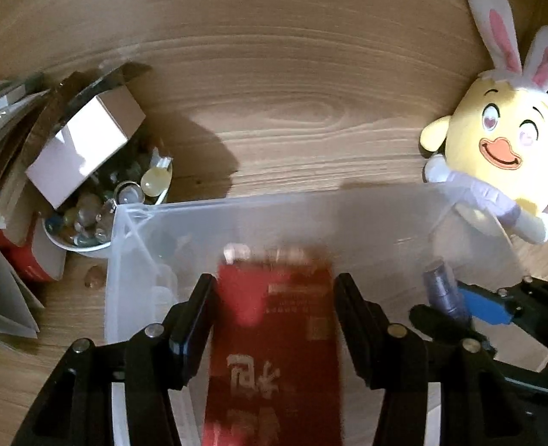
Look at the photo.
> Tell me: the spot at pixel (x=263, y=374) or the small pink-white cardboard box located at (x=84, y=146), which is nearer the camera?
the spot at pixel (x=263, y=374)
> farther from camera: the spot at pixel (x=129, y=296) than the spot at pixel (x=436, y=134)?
no
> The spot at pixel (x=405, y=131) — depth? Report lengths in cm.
approx. 26.9 cm
